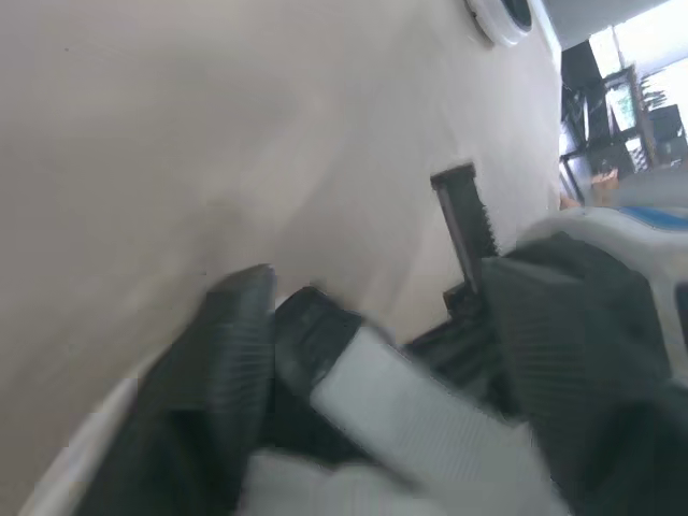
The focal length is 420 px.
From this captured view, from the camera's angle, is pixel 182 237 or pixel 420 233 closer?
pixel 182 237

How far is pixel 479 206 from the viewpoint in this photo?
0.142 meters

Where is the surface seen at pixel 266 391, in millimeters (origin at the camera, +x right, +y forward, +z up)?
(-16, 84, -27)

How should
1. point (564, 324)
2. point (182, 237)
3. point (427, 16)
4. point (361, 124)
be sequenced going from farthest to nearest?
1. point (427, 16)
2. point (361, 124)
3. point (182, 237)
4. point (564, 324)

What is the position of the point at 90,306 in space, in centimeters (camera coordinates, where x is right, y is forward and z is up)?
(-5.9, 9.7, -1.2)

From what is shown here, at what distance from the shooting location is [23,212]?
0.297ft

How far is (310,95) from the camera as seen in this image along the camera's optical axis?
0.174 m

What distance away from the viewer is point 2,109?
0.092 metres

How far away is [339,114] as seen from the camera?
0.187 m

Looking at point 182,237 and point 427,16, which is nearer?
point 182,237

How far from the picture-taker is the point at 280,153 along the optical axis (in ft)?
0.507

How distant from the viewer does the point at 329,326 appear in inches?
4.42

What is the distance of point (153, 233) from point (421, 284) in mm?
132

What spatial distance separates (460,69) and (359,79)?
0.149m

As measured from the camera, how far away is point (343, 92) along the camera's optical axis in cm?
19.2

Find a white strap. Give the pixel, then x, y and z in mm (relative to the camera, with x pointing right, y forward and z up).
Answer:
[414, 420], at (15, 95, -37)

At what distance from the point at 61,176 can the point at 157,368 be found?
58mm

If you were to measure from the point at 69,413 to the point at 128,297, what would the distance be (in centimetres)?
2.8
